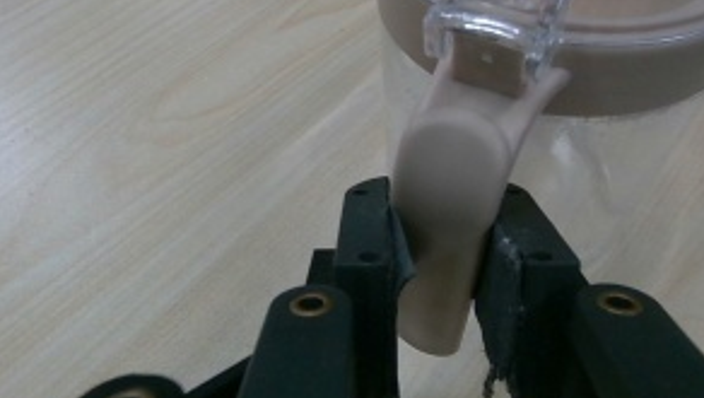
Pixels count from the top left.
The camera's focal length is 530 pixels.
The surface at (531, 353) appears at a camera distance of 7.7 cm.
The surface at (169, 235) appears at a camera distance of 18.0 cm.
The surface at (210, 78) appears at a camera distance of 22.4 cm.
The surface at (71, 312) appears at a camera distance of 16.7 cm.
The surface at (353, 107) appears at a camera distance of 20.7 cm.
The surface at (169, 360) appears at a camera distance of 15.5 cm.
